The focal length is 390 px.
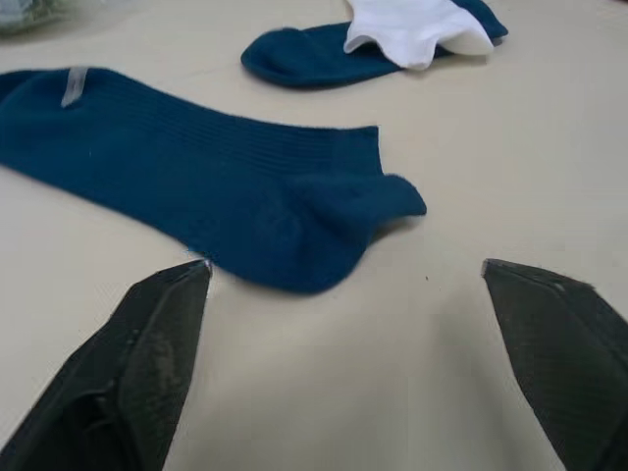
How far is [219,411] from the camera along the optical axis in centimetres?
9.4

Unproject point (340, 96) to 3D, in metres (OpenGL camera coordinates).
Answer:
(0.015, 0.078, -0.217)

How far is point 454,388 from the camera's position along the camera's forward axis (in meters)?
0.101

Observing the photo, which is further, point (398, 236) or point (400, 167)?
point (400, 167)

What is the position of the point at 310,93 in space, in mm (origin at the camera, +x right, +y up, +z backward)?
(-2, 80, -218)

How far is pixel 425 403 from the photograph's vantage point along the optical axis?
0.099m

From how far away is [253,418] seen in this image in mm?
95

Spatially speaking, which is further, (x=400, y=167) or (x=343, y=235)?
(x=400, y=167)

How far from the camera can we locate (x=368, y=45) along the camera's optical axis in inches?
10.22

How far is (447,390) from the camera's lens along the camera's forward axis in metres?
0.101

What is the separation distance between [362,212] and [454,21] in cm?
20.9

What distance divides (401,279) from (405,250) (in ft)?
0.043

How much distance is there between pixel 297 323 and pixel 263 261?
23mm

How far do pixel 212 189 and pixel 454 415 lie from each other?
112mm

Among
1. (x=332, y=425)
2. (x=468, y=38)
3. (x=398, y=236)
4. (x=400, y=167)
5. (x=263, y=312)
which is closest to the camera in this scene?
(x=332, y=425)

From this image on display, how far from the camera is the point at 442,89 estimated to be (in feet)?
0.746

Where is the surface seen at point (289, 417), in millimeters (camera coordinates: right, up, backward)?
(-6, -45, -96)

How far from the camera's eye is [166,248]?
133 millimetres

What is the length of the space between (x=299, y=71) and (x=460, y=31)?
0.381 ft

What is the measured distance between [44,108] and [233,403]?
0.174 metres

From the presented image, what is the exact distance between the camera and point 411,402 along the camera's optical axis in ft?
0.328

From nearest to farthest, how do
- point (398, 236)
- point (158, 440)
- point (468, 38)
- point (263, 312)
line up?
point (158, 440) < point (263, 312) < point (398, 236) < point (468, 38)

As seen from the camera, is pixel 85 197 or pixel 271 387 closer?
pixel 271 387
